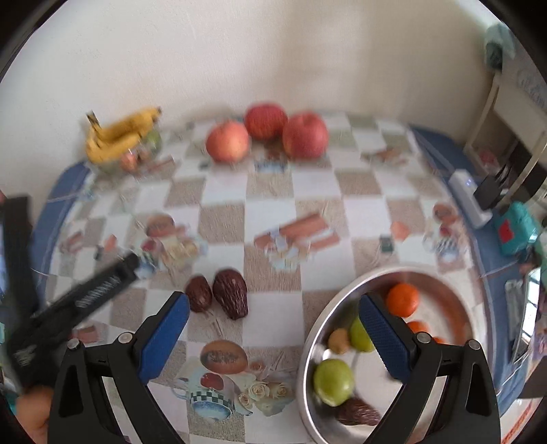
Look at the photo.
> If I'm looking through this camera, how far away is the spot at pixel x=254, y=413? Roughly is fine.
6 in.
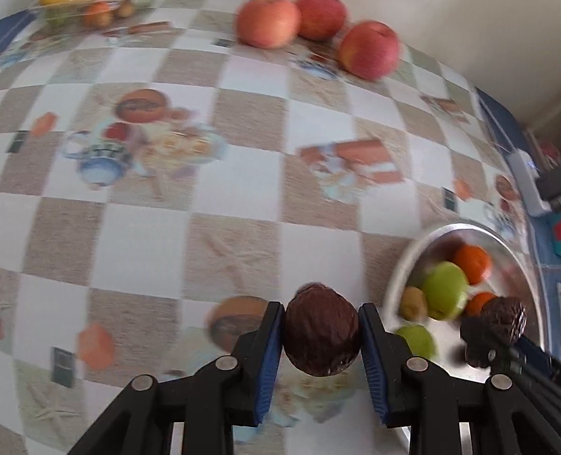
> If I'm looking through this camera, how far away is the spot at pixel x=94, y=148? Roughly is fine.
7 in.
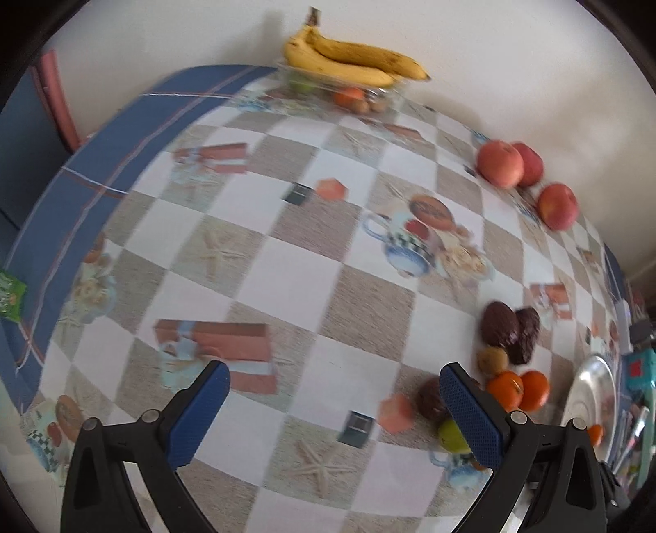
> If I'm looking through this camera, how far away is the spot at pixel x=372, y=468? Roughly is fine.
6 in.
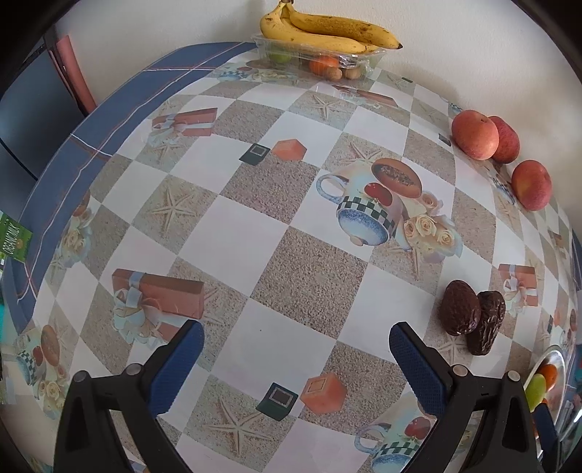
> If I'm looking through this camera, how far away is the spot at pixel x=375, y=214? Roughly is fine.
7 in.
